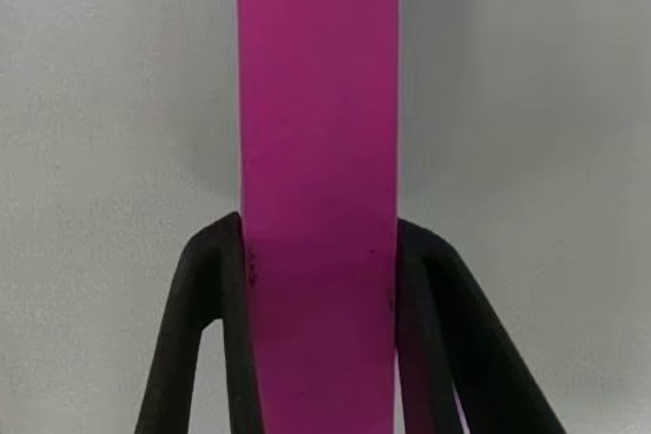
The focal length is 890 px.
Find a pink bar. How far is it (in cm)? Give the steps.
Pixel: (315, 72)
Opposite edges: (243, 239), (397, 239)
Size in the image = 397 - 243 = 154 px
Actual size ≈ 1.9 cm
Depth = focal length × actual size / size in the image = 890 × 1.9 / 154 = 11.0 cm
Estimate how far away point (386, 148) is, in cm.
10.8
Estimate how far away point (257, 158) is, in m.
0.108
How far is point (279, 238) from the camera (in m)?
0.111
